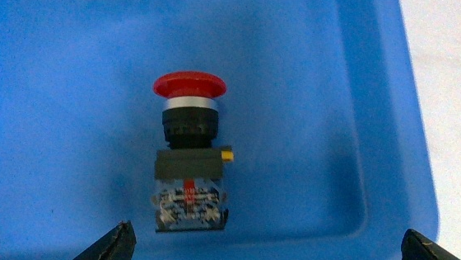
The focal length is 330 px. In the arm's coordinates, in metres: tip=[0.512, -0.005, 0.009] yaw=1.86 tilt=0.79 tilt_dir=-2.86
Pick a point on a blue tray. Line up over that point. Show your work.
Blue tray: pixel (328, 178)
Where the gripper would land: (244, 235)
Offset right in the picture ≈ 0.049 m
Offset up in the picture ≈ 0.034 m
Picture right, in the arm's axes = (cos(yaw), sin(yaw)) = (cos(1.86), sin(1.86)) = (-0.285, 0.958)
Picture up, in the arm's axes = (-sin(yaw), cos(yaw)) = (-0.958, -0.285)
Move = offset right · picture right + offset up · picture up = 0.049 · (-0.285, 0.958) + 0.034 · (-0.958, -0.285) = (-0.047, 0.037) m
Goal = tip + move = (0.512, -0.005) + (-0.047, 0.037) = (0.465, 0.032) m
Distance to move = √((-0.047)² + 0.037²) = 0.060 m
Lined up already (within 0.02 m)? 0.060 ≥ 0.02, so no
